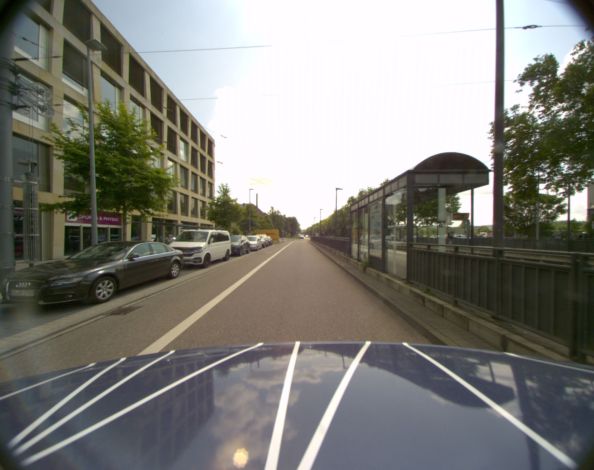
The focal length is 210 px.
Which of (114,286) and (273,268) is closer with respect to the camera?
(114,286)

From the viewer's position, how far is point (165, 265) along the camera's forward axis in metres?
7.24

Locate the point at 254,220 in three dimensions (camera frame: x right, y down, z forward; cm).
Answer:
(-819, -306, 3898)

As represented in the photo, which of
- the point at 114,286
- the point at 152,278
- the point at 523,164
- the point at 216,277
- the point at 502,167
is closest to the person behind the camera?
the point at 114,286

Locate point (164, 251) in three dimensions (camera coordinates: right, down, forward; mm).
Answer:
(-4820, 499, 7532)

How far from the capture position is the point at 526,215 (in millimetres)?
35150

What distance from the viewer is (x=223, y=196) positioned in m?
24.9

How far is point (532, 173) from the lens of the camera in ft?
68.2

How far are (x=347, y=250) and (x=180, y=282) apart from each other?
7.67 metres

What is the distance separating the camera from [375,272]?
6863 millimetres

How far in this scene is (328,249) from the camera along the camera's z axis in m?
17.4

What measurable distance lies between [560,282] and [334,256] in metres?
9.90

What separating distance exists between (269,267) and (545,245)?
19601 millimetres

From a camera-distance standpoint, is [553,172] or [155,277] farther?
[553,172]

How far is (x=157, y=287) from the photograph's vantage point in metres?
7.04

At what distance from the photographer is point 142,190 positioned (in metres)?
10.7

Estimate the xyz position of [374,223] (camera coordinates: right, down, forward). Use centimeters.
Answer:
(251, -45, 689)

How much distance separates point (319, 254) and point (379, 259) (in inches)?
402

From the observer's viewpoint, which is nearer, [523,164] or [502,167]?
[523,164]

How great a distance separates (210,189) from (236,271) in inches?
1242

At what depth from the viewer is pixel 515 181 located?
72.3 ft

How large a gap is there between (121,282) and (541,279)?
36.6ft

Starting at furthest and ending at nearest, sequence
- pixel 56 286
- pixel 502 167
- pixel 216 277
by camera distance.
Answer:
pixel 502 167 → pixel 216 277 → pixel 56 286
